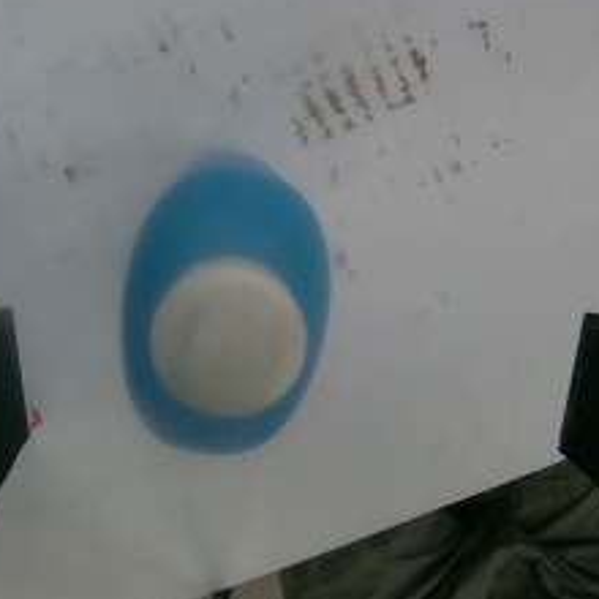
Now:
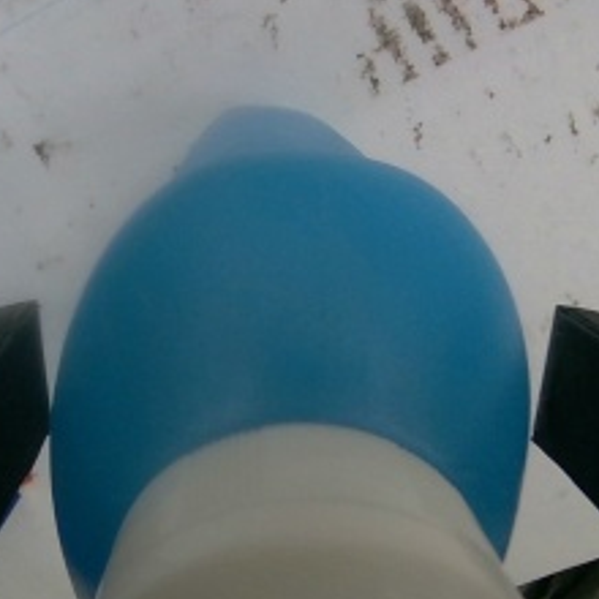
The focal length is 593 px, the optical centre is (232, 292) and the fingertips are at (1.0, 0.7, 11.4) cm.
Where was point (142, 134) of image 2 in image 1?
[142, 165]
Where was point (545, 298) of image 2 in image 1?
[424, 294]
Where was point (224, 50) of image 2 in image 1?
[202, 111]
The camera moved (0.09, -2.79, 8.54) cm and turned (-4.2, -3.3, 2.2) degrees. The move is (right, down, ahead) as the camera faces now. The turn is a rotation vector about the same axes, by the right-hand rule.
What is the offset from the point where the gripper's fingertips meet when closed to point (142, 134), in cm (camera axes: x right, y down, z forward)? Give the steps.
In image 1: (142, 165)
Lens distortion: small
Corrected for the turn = (142, 165) rotated by (4.2, 3.3, -2.2) degrees = (170, 123)
Parallax in x = 170 - 142 = 28 px
Pixels from centre = 170 - 232 = -62 px
Depth = (focal length * move right - pixels from centre * move ahead) / parallax = (593 * 0.09 - (-62) * 8.54) / 28 = (53.37 - (-529.48)) / 28 = 582.85 / 28 = 20.8 cm
Right of the camera = (x - centre x) * depth / focal length = (142 - 232) * 20.8 / 593 = -3.2 cm
Down from the camera = (y - centre y) * depth / focal length = (134 - 292) * 20.8 / 593 = -5.5 cm
Offset = (right, down, depth) - fingertips = (-3.2, -5.5, 20.8) - (1.0, 0.7, 11.4) = (-4.2, -6.2, 9.4) cm
Between the fingers? no
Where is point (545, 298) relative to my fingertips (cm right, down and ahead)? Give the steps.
In image 1: (424, 294)
Lens distortion: small
Corrected for the turn = (424, 294) rotated by (4.2, 3.3, -2.2) degrees = (462, 242)
Parallax in x = 462 - 545 = -83 px
Pixels from centre = 462 - 232 = 230 px
Depth = (focal length * move right - pixels from centre * move ahead) / parallax = (593 * 0.09 - 230 * 8.54) / (-83) = (53.37 - 1964.2) / (-83) = -1910.83 / (-83) = 23.0 cm
Right of the camera: about 12.3 cm
Down from the camera: about 0.2 cm
Offset = (right, down, depth) - fingertips = (12.3, 0.2, 23.0) - (1.0, 0.7, 11.4) = (11.3, -0.5, 11.6) cm
Between the fingers? no
